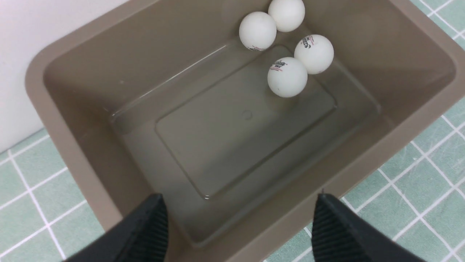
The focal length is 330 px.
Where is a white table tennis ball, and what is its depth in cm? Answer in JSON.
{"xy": [288, 76], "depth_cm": 31.8}
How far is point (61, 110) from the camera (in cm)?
24.9
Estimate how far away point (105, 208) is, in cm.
21.9
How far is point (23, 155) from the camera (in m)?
0.324
